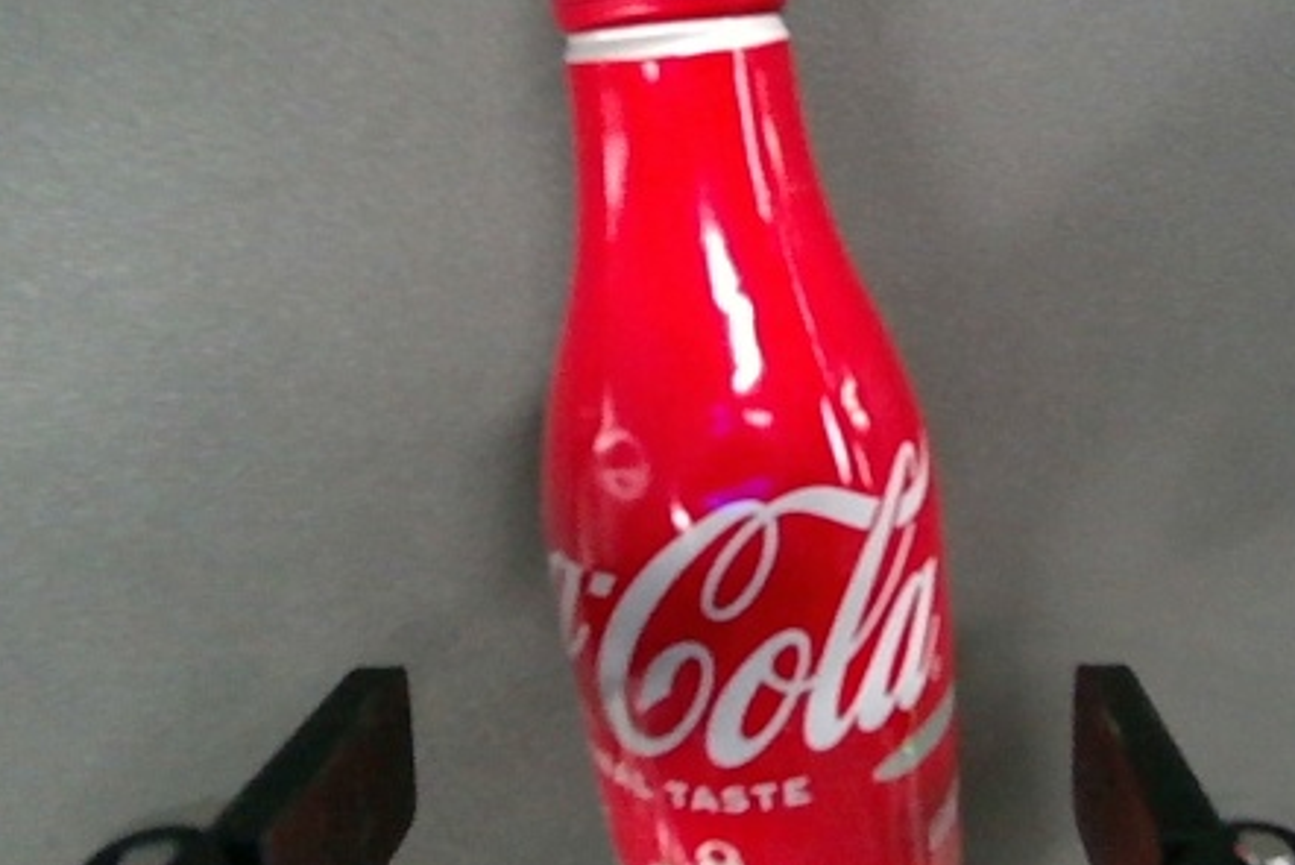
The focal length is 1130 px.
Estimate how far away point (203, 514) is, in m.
0.163
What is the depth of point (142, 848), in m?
0.097
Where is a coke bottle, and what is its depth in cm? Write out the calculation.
Position in the image: (745, 596)
Opposite edges: (546, 452), (922, 417)
Span in the image = sqrt((922 - 546)^2 + (452 - 417)^2) = 378 px
Actual span ≈ 4.2 cm
Distance from the camera = focal length * actual span / span in the image = 1130 * 4.2 / 378 = 12.6 cm
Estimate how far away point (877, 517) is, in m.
0.118
